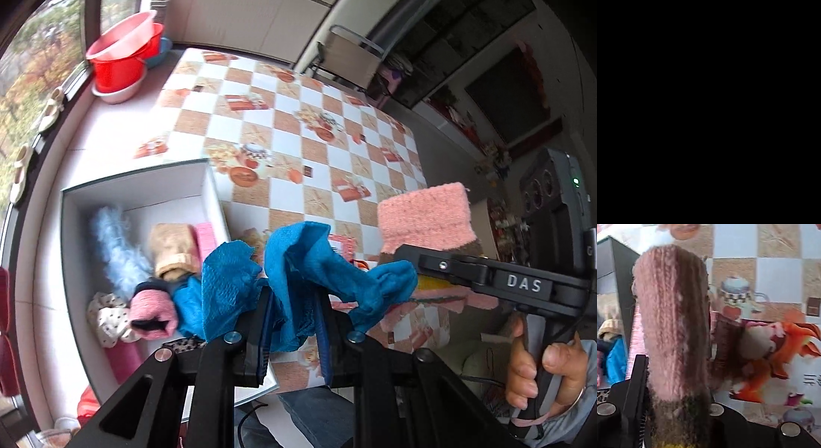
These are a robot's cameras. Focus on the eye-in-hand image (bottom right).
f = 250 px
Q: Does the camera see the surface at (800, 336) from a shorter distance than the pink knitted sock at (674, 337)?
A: no
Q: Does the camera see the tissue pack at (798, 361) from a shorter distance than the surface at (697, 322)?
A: no
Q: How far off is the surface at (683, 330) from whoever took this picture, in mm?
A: The surface at (683, 330) appears at a camera distance of 65 mm.
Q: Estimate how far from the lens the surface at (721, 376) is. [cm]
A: The camera is separated from the surface at (721, 376) by 27.5 cm.
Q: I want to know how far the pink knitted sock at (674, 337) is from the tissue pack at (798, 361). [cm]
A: The 3D distance between the pink knitted sock at (674, 337) and the tissue pack at (798, 361) comes to 21.7 cm.
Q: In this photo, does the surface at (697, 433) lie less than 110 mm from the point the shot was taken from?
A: yes
